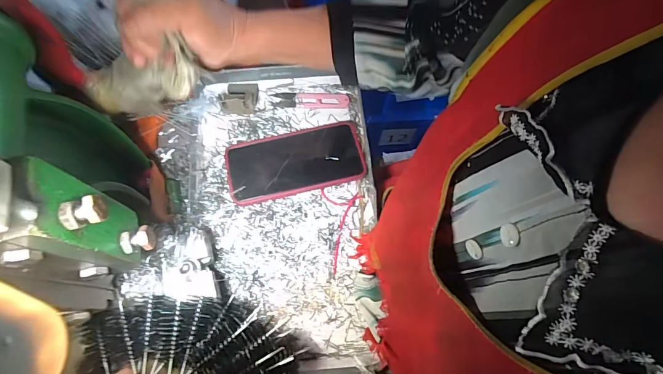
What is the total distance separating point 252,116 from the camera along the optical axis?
18.75 inches

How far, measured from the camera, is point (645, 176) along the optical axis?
0.468ft

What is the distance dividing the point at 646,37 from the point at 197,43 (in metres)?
0.28

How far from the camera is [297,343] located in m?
0.38

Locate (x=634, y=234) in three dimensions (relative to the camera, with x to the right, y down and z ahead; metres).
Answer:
(0.118, 0.018, 0.143)

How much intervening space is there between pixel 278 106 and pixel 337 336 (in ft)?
0.95

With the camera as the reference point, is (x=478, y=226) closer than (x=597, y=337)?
No

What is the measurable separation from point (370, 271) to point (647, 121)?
228 mm

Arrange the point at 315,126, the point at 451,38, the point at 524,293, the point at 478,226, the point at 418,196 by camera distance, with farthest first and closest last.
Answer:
the point at 315,126
the point at 451,38
the point at 418,196
the point at 478,226
the point at 524,293

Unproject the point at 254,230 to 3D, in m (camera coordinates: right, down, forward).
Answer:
(-0.087, 0.049, 0.413)

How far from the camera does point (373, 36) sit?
343 mm

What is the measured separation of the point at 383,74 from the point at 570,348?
28.9 cm

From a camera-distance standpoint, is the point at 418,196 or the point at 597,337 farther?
the point at 418,196

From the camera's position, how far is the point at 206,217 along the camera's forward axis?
16.07 inches

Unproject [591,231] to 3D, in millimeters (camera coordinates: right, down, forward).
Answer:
(106, 18, 150)

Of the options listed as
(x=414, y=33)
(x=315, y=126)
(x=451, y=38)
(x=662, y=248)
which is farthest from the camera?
(x=315, y=126)

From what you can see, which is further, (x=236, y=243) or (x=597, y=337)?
(x=236, y=243)

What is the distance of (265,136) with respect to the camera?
46.3cm

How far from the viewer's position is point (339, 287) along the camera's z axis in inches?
15.87

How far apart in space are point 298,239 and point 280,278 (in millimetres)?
47

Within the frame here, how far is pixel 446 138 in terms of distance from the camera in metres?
0.26

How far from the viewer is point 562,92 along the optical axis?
0.584 feet

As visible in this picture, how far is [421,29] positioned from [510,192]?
0.20m
